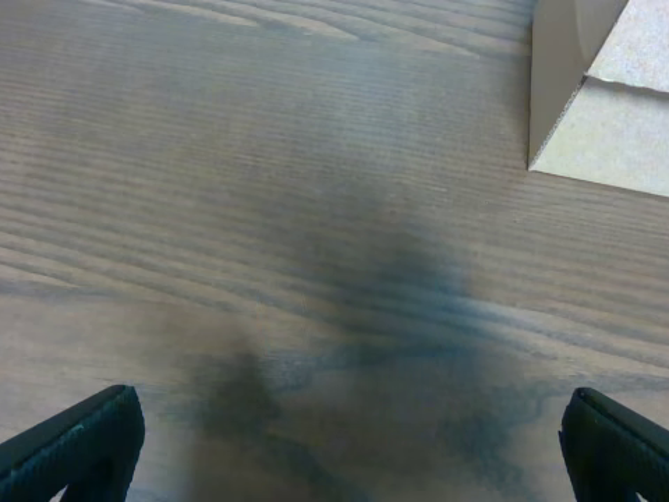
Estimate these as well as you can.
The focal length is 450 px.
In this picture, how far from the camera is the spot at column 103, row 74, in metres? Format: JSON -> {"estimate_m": 0.253}
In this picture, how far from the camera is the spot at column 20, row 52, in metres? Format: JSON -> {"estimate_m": 0.260}
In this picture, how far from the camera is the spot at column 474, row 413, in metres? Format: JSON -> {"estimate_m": 0.170}
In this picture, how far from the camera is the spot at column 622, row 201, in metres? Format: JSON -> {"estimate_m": 0.218}
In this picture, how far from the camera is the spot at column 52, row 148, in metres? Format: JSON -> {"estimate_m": 0.228}
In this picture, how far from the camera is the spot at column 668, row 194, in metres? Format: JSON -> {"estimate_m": 0.219}
